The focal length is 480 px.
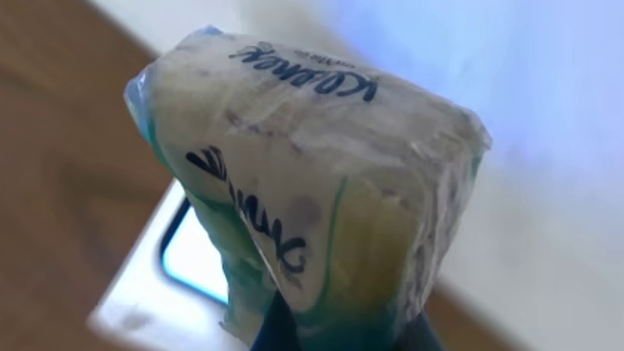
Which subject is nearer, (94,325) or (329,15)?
(329,15)

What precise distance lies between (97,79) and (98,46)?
0.023 m

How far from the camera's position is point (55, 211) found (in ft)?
0.902

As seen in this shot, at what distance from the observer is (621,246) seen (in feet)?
0.809

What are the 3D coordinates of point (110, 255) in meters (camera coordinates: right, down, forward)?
(-0.114, 0.045, 0.280)

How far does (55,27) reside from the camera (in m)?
0.301

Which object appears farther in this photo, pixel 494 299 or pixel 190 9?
pixel 494 299

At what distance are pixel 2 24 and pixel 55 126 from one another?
70mm

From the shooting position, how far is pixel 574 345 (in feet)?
1.098

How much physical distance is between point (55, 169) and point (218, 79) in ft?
0.766

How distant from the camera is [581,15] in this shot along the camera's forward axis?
172mm

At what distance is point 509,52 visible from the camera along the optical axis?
0.197m

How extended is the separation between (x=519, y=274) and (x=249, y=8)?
230 mm

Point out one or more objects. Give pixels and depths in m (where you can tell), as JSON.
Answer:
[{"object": "soft pack", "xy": [307, 175], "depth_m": 0.069}, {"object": "white scanner", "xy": [157, 286]}]

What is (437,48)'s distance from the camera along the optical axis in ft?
0.692

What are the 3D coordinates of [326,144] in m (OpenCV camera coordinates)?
(0.002, -0.005, 0.070)

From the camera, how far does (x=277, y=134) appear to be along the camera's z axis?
7.4 centimetres
